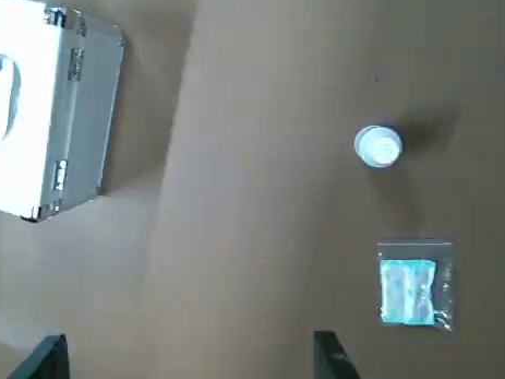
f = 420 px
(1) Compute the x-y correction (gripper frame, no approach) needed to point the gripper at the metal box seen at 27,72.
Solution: 202 millimeters left, then 146 millimeters up
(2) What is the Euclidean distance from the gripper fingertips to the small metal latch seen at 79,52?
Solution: 420 millimeters
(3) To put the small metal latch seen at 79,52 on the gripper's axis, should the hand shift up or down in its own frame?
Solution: up
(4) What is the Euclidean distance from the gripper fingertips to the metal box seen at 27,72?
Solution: 411 millimeters
